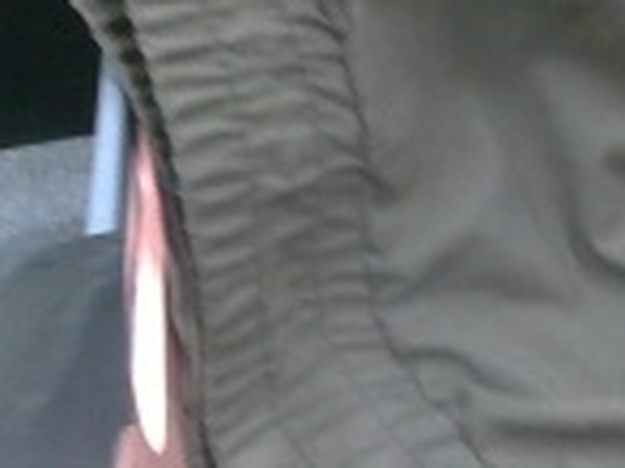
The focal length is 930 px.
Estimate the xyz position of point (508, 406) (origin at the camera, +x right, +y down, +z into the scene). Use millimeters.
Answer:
(41, 36, 190)

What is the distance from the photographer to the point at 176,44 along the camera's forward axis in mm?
187

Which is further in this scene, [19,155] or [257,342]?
[19,155]

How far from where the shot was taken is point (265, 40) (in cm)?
19.7

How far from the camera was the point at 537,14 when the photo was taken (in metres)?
0.215

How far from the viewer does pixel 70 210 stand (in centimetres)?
133.0

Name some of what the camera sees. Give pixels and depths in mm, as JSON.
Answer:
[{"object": "elastic waistband", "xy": [291, 346], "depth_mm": 201}]

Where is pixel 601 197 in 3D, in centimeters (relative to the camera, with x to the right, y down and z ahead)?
(7.0, -0.9, 22.2)

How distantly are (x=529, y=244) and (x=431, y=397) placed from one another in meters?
0.049

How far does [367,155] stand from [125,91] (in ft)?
0.183

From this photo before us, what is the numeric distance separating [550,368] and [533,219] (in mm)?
39

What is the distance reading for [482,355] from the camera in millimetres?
204

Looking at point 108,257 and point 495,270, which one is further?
point 495,270

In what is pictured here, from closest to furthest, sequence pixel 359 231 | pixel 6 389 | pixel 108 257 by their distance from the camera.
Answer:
pixel 6 389
pixel 108 257
pixel 359 231

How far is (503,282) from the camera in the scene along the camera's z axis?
216 mm

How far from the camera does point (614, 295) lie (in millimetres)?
215

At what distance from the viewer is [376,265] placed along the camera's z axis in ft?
0.697

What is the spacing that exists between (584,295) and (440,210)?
3.9 centimetres
